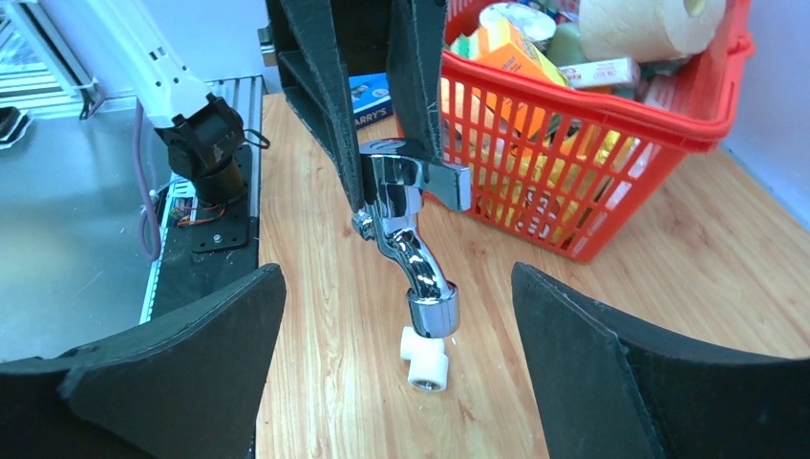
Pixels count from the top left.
If this image loads line by line from the bottom up, which of the silver faucet @ [403, 174] or the white elbow fitting @ [420, 349] appears on screen first?
=> the white elbow fitting
With y growing downward, would a filter keeping objects whose y is smaller than the y of the white elbow fitting @ [420, 349] keep the silver faucet @ [403, 174]?
=> yes
Would the white elbow fitting @ [420, 349] need a longer hook than the silver faucet @ [403, 174] to pull it in to the camera?
=> yes
